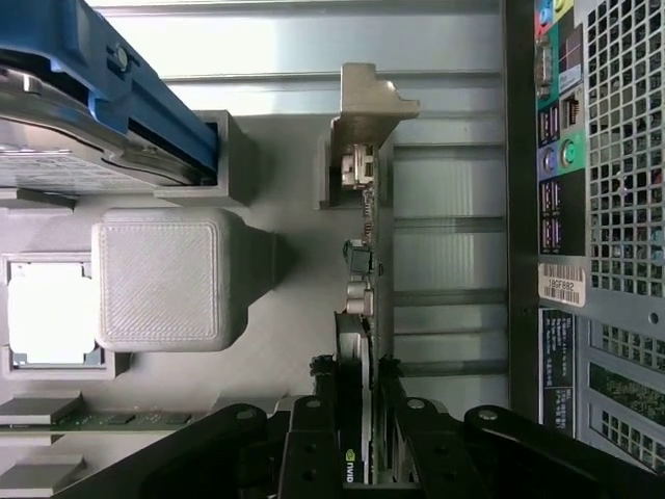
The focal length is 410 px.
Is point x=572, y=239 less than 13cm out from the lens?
no
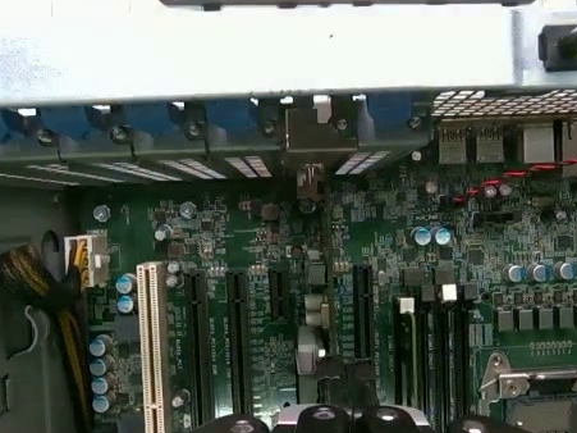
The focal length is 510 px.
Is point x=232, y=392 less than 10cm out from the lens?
no
